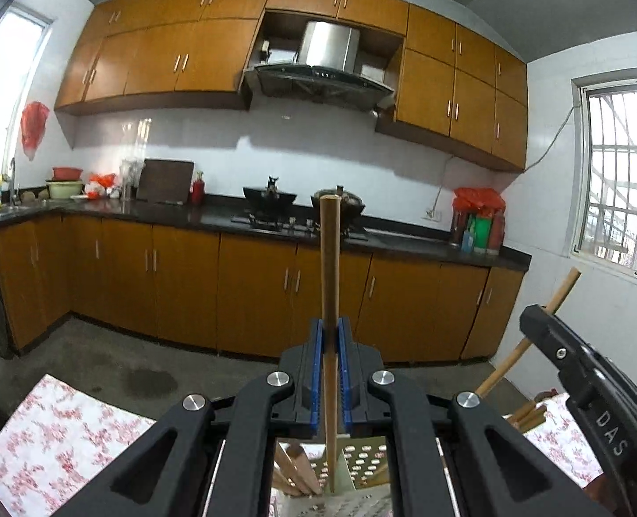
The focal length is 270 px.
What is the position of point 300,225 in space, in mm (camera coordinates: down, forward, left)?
(-175, 1456, 95)

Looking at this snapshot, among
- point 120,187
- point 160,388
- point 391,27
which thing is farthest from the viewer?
point 120,187

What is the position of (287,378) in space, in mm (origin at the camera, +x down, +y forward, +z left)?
(37, 78, 10)

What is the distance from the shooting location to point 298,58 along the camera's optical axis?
131.9 cm

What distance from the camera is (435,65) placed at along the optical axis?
51.53 inches

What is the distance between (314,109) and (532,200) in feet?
5.521

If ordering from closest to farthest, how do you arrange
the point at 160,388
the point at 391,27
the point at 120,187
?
1. the point at 160,388
2. the point at 391,27
3. the point at 120,187

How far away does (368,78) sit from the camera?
123.5 cm

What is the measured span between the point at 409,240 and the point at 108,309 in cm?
196.9

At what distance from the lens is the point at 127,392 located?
951mm

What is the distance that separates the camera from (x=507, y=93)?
1.374 meters

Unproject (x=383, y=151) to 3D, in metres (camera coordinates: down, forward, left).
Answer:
(-0.763, 1.795, -0.453)

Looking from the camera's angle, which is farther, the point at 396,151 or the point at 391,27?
the point at 396,151

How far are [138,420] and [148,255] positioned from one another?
115.4cm

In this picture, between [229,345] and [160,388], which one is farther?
[229,345]

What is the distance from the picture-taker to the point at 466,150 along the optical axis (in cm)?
159.5

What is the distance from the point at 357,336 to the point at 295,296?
0.428 metres

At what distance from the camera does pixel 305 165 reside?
176.9cm

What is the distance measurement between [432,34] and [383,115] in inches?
28.96

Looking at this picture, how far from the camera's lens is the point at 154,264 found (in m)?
1.254

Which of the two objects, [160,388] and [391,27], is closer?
[160,388]

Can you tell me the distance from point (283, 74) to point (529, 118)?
1830mm

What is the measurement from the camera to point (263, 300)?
4.470ft
